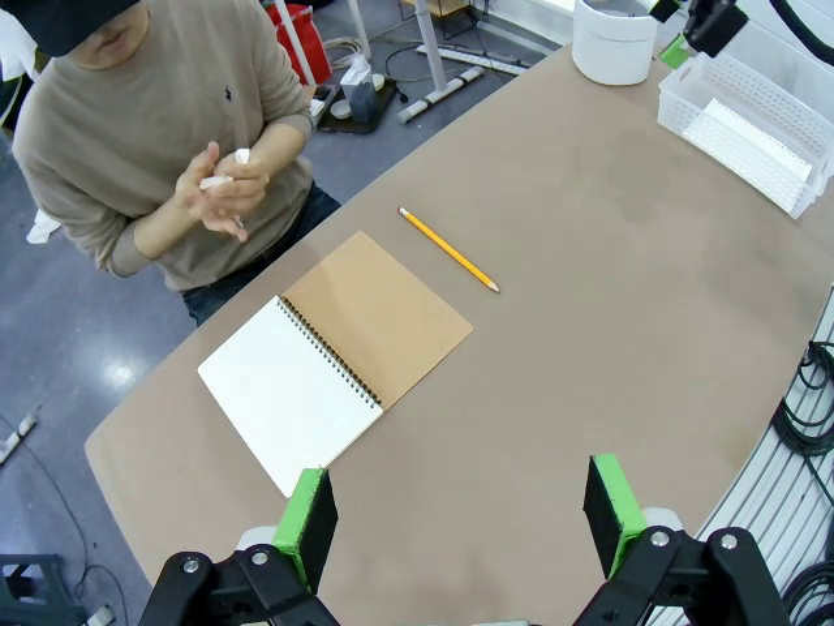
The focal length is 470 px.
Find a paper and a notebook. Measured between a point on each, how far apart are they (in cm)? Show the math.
Paper: pixel (372, 309), depth ≈ 56.0 cm
Notebook: pixel (336, 348), depth ≈ 54.5 cm
Gap in the image plane ≈ 6.1 cm
Depth gap = 56.0 - 54.5 = 1.5 cm
Distance = sqrt(gap in the image plane^2 + depth gap^2) = sqrt(6.1^2 + 1.5^2) = 6.3 cm
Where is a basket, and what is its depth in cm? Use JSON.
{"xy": [762, 120], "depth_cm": 59.8}
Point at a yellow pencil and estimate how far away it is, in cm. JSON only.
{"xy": [424, 228], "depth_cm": 59.4}
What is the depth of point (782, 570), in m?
0.445
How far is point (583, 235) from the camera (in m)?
0.560
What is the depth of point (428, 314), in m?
0.546
